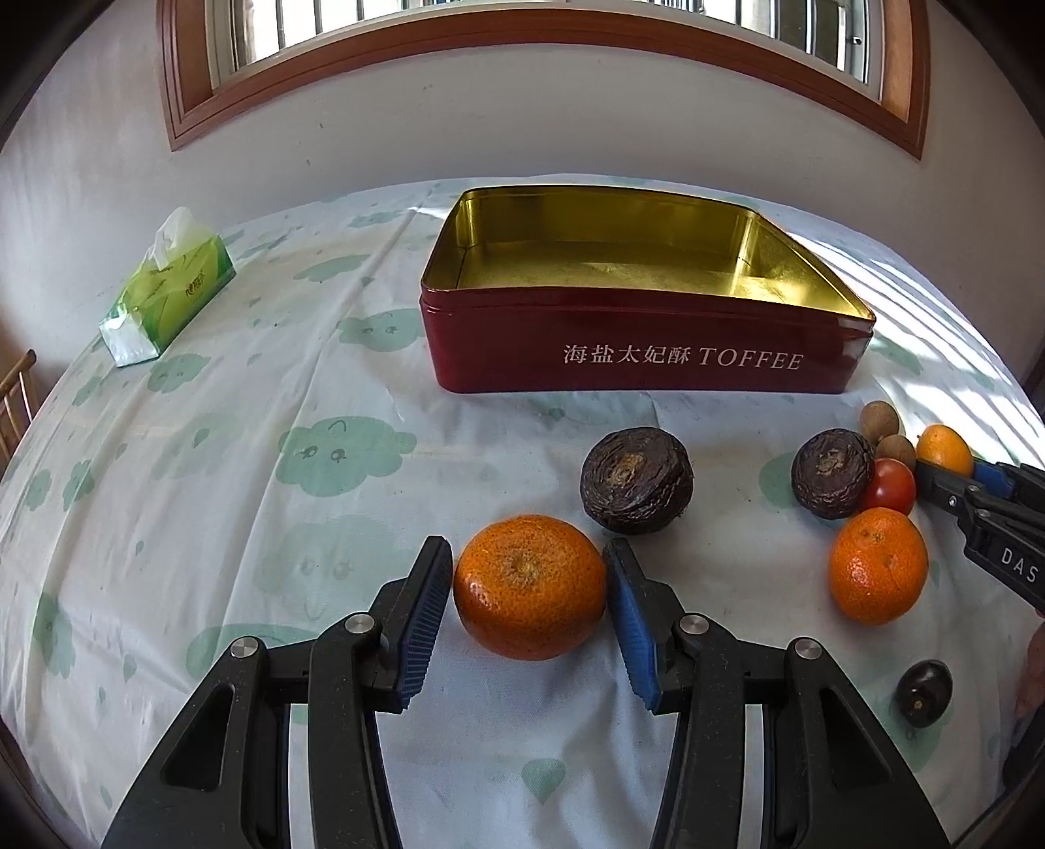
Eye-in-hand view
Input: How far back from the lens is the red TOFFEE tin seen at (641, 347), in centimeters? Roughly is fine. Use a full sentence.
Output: From where the picture was taken, the red TOFFEE tin seen at (641, 347) is about 16cm away.
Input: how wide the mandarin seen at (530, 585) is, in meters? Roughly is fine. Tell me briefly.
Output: The breadth of the mandarin seen at (530, 585) is about 0.04m.
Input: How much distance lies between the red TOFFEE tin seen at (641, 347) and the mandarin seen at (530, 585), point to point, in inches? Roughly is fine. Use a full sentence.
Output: The 3D distance between the red TOFFEE tin seen at (641, 347) and the mandarin seen at (530, 585) comes to 4in.
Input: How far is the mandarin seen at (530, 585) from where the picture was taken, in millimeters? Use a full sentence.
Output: The z-distance from the camera to the mandarin seen at (530, 585) is 93mm.
